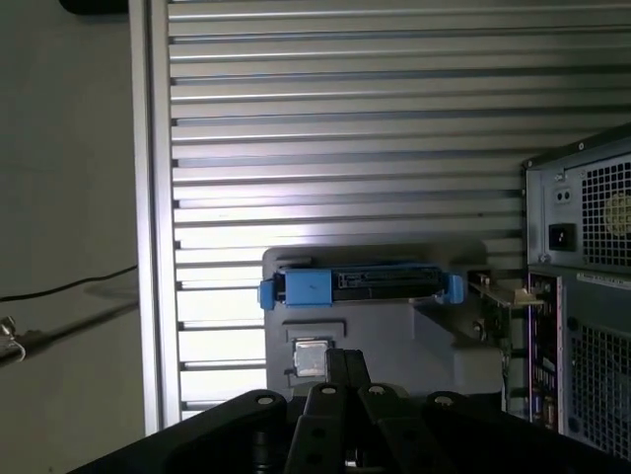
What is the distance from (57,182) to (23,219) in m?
0.156

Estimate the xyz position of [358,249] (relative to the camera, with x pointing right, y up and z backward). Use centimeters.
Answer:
(4.1, -0.8, -37.7)

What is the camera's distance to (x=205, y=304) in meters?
0.379

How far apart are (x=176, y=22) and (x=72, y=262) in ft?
3.416

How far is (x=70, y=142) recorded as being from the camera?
3.832 feet

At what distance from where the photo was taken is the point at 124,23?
1.158 metres

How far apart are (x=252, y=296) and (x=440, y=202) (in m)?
0.204

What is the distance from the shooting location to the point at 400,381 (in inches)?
14.67

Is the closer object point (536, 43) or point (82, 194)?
point (536, 43)

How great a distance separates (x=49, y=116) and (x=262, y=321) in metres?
1.182

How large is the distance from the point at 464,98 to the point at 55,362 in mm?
1328

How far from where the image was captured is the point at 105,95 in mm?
1166

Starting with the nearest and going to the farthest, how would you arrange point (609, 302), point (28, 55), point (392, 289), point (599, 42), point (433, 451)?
1. point (433, 451)
2. point (392, 289)
3. point (609, 302)
4. point (599, 42)
5. point (28, 55)

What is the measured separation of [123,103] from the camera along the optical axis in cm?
116.7

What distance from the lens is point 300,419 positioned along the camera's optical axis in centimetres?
9.6

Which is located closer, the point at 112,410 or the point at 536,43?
the point at 536,43

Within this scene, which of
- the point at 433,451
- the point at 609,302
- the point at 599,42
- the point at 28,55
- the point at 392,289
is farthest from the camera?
the point at 28,55

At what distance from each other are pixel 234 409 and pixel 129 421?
1.310 meters

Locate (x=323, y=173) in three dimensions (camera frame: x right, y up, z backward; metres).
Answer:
(0.008, 0.066, -0.379)

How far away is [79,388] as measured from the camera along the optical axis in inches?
46.24

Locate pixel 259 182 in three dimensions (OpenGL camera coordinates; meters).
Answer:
(-0.055, 0.057, -0.379)

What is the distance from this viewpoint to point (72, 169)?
1.170 meters

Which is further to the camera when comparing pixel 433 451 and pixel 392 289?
pixel 392 289
